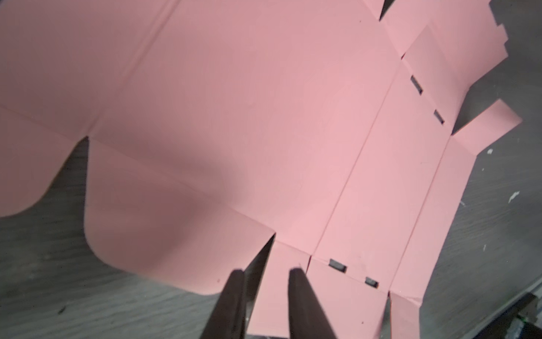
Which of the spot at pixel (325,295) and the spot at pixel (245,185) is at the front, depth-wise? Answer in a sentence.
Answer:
The spot at pixel (245,185) sits closer.
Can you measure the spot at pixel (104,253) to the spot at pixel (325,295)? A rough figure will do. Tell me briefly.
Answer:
approx 0.13 m
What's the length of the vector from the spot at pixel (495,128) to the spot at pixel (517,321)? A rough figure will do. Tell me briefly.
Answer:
Roughly 0.32 m.
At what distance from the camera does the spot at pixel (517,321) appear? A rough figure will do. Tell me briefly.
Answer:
Maybe 0.39 m.
